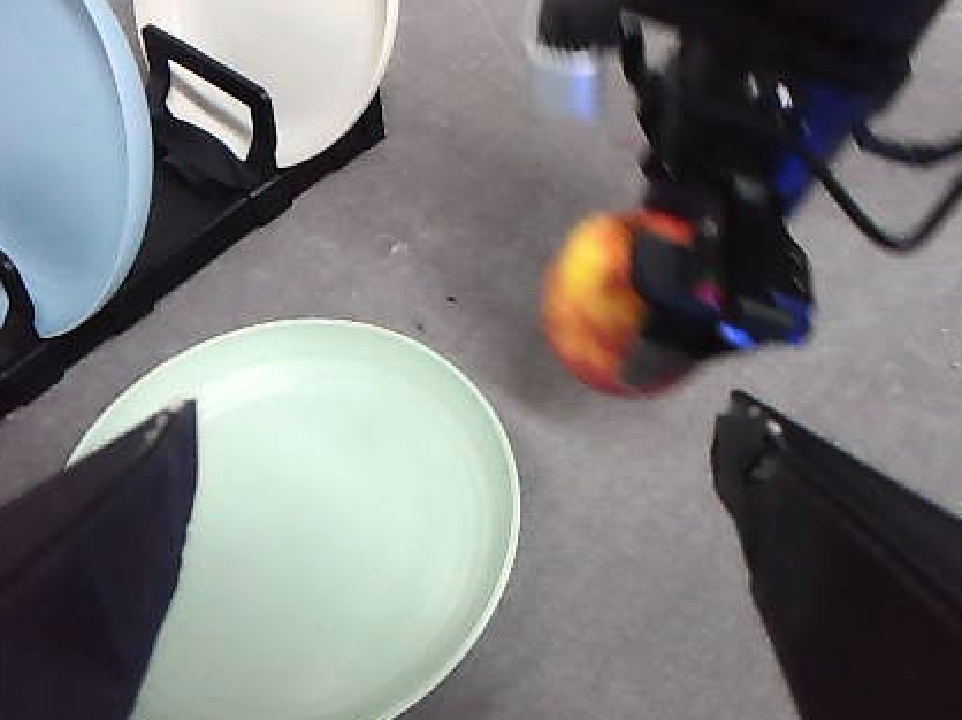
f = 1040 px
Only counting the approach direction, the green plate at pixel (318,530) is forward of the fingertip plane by 274 mm.
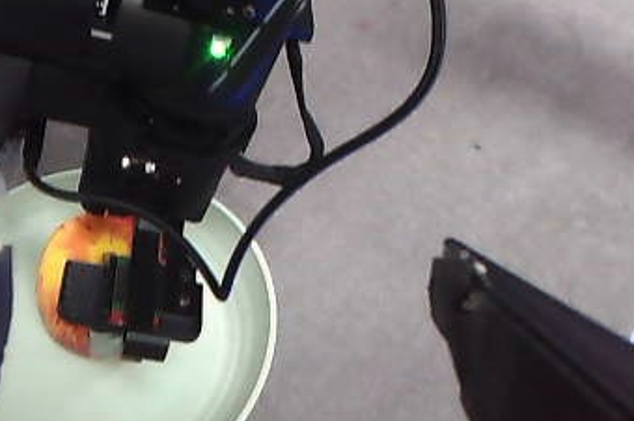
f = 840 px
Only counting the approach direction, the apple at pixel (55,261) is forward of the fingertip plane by 272 mm.
